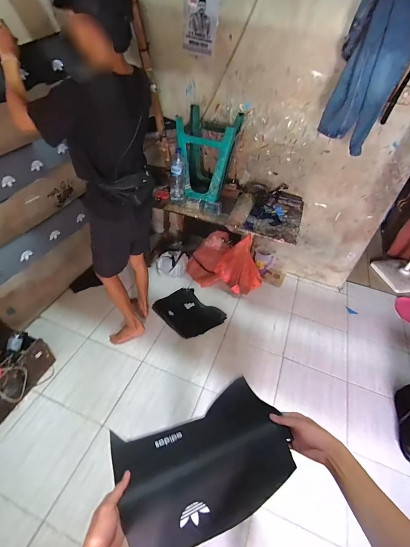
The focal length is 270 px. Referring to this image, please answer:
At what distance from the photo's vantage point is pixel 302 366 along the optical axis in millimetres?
1722

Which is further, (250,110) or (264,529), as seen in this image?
(250,110)

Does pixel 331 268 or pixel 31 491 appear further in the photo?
pixel 331 268

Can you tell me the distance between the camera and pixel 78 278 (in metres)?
2.09

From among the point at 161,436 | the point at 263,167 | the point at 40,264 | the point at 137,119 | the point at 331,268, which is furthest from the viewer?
the point at 331,268

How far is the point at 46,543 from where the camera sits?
1.08 m

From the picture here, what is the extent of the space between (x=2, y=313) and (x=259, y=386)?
1549mm

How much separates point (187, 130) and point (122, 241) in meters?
1.00

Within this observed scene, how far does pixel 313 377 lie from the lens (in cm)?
168.4

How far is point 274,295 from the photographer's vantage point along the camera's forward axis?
80.21 inches

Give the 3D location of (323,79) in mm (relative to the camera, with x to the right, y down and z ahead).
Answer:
(670, -1095, 1612)

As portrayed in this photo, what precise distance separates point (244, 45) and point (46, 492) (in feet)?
8.29

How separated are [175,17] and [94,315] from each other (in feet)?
6.64

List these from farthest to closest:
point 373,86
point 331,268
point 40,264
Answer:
point 331,268, point 40,264, point 373,86

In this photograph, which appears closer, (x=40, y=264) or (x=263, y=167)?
(x=40, y=264)

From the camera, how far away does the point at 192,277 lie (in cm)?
224.3

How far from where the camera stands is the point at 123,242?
1.37 meters

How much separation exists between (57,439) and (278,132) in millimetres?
2172

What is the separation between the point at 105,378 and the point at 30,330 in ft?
2.08

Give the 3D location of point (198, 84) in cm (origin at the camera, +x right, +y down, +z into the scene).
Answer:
(-4.3, -122.2, 181.6)

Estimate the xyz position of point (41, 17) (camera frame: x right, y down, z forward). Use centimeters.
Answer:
(-76.7, -119.5, 129.8)

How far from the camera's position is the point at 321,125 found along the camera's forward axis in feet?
5.05

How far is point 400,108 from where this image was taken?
1.56 meters
